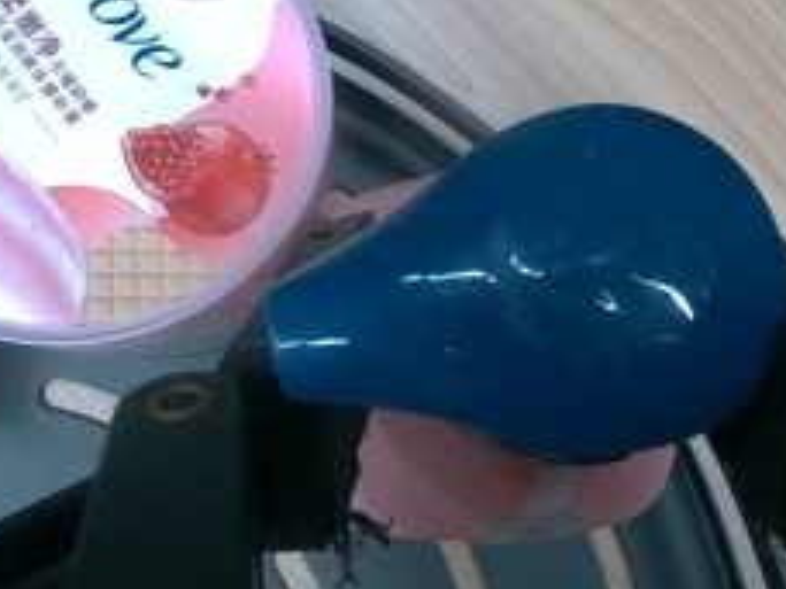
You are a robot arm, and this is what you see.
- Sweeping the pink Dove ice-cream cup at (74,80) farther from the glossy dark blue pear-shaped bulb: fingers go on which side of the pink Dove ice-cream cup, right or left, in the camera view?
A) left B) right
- B
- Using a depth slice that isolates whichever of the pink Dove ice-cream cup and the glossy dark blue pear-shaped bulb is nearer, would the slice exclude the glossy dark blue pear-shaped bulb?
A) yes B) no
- B
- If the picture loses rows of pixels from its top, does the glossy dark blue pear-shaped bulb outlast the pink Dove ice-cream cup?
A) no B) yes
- B
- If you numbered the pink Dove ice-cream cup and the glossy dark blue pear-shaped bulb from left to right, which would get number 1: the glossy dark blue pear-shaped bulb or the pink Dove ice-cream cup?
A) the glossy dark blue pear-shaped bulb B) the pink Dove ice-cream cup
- B
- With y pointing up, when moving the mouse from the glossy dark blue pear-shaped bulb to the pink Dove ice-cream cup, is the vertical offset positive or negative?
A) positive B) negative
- A
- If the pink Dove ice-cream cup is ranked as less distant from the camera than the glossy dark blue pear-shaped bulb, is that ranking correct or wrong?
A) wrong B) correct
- A
